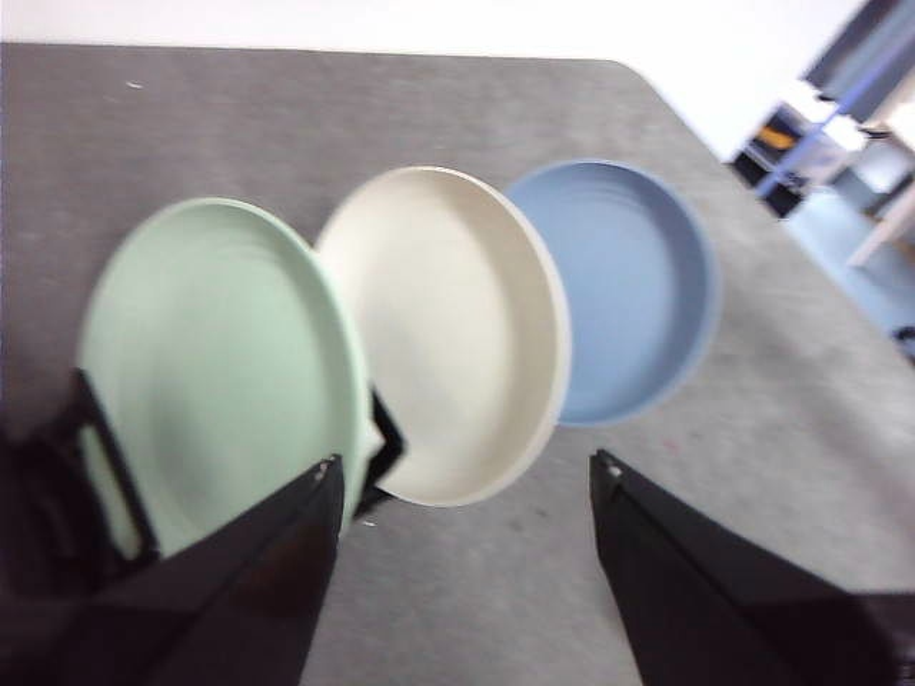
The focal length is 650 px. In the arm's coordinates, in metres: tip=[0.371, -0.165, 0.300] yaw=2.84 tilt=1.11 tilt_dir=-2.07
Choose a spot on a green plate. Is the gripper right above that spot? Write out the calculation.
Green plate: at (215, 356)
Going straight down, the gripper lands: below the picture
Error right in the picture ≈ -0.072 m
Error up in the picture ≈ 0.158 m
Picture right, in the arm's axes = (cos(yaw), sin(yaw)) = (cos(2.84), sin(2.84)) = (-0.955, 0.297)
Picture up, in the arm's axes = (-sin(yaw), cos(yaw)) = (-0.297, -0.955)
Move = error right × picture right + error up × picture up = -0.072 × (-0.955, 0.297) + 0.158 × (-0.297, -0.955) = (0.022, -0.172) m
Goal = tip + move = (0.371, -0.165) + (0.022, -0.172) = (0.393, -0.337) m
Distance to move = √(0.022² + (-0.172)²) = 0.173 m
Lined up (within 0.02 m)? 0.173 ≥ 0.02, so no
